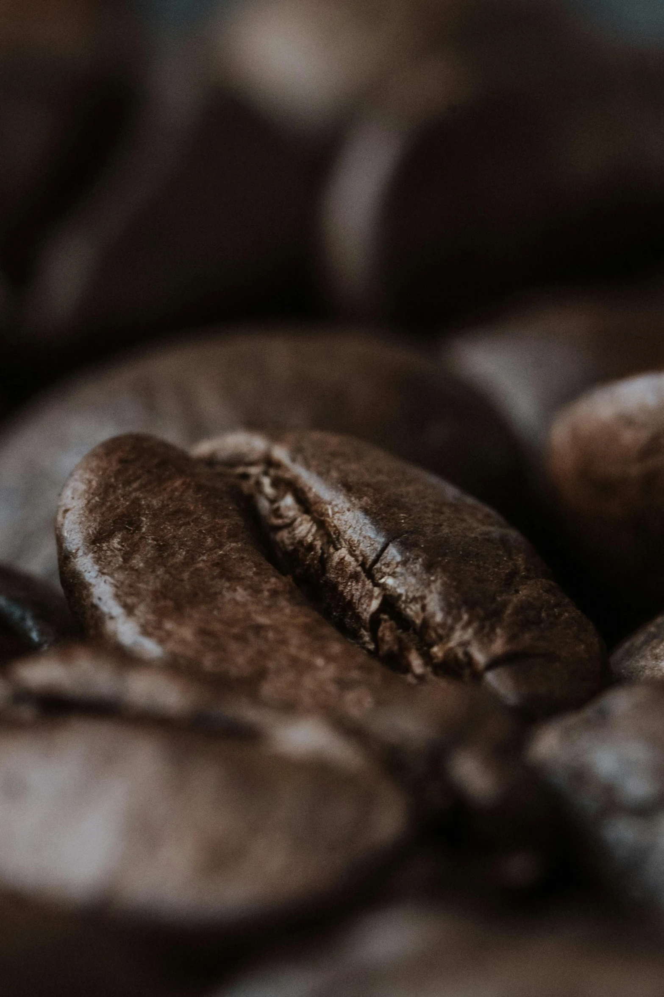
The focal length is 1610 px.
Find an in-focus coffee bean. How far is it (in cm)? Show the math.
Position in the image: (337, 553)
Edge pixels: (58, 516), (595, 636)
Apparent size = √((595 − 58)² + (636 − 516)²) = 550 px
True size ≈ 1.1 cm
Depth = focal length × true size / apparent size = 1610 × 1.1 / 550 = 3.2 cm
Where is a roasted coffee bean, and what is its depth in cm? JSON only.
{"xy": [394, 732], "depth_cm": 2.6}
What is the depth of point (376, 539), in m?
0.031
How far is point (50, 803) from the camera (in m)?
0.025
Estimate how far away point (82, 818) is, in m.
0.025
